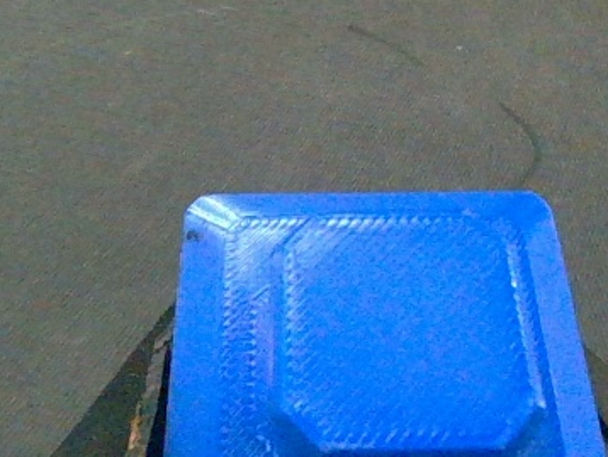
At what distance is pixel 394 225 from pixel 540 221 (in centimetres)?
1.6

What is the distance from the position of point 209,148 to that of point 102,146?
1.66 inches

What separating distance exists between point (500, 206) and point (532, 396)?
0.02 metres

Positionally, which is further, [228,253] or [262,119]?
[262,119]

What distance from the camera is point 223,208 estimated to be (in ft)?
0.25

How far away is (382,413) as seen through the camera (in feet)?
0.21

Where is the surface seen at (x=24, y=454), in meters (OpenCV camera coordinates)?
(-0.082, 0.066, 0.206)

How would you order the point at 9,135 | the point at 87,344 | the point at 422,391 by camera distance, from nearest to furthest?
the point at 422,391 → the point at 87,344 → the point at 9,135

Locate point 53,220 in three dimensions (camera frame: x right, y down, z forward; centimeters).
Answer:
(-9.1, -0.3, 25.0)

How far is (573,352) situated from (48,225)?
215 millimetres

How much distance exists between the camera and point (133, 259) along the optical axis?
0.24 metres

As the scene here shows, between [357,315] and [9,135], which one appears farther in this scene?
[9,135]

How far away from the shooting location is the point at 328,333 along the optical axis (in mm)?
68

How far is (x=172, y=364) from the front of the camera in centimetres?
7.0

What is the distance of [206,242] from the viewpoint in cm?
7.4

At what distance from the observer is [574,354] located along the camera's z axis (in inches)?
2.73

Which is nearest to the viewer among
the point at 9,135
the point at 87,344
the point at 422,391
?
the point at 422,391

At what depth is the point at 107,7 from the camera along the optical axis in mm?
318

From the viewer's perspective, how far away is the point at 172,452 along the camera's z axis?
0.07m

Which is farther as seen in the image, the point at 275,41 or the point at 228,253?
the point at 275,41

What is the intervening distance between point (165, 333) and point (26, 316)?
0.17 m

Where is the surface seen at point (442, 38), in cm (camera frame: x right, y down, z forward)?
(6.5, -8.9, 31.5)
